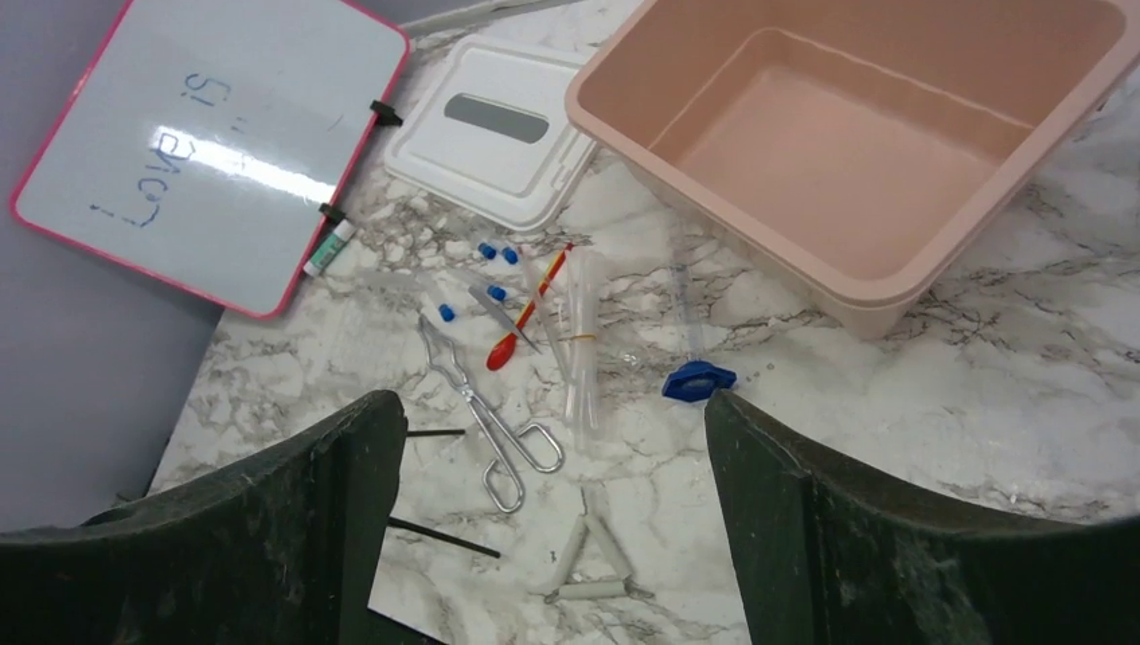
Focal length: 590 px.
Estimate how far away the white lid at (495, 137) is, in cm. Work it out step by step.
Physical size ≈ 21.0 cm
Edge pixels: (463, 206), (538, 47)
Size in pixels = √((538 - 463)² + (206 - 47)²) = 176 px
Distance = focal length × physical size / size in pixels = 590 × 21.0 / 176 = 70.4 cm
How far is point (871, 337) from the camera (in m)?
0.42
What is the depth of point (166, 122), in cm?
68.4
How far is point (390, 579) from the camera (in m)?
0.54
